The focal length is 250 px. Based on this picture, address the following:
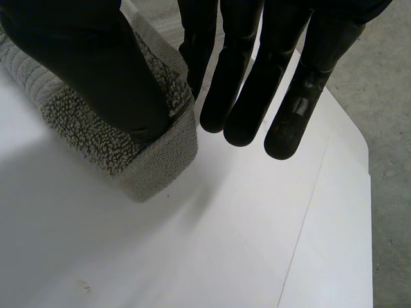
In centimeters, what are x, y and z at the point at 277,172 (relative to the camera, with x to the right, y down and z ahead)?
(8.4, 2.4, 28.5)

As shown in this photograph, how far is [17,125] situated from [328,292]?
29.2 centimetres

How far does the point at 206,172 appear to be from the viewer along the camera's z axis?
21.6 cm

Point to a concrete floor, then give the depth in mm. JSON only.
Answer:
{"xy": [391, 128], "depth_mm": 593}

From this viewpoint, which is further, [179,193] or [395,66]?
[395,66]

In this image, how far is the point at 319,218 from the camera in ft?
0.965

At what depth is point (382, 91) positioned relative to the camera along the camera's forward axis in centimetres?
57.1

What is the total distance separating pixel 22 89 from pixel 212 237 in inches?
6.17

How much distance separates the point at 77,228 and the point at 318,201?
0.275m

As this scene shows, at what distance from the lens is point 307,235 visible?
0.264 metres

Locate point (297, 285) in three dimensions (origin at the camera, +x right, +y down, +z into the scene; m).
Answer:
(0.084, 0.119, 0.223)

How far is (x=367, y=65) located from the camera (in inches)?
22.12

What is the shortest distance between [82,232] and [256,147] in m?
0.200

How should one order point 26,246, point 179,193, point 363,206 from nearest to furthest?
point 26,246 < point 179,193 < point 363,206

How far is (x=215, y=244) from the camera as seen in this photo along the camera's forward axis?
0.612ft

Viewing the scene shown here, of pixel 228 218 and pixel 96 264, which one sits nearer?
pixel 96 264

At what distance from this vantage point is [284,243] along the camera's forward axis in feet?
0.773

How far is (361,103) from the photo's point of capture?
0.601m
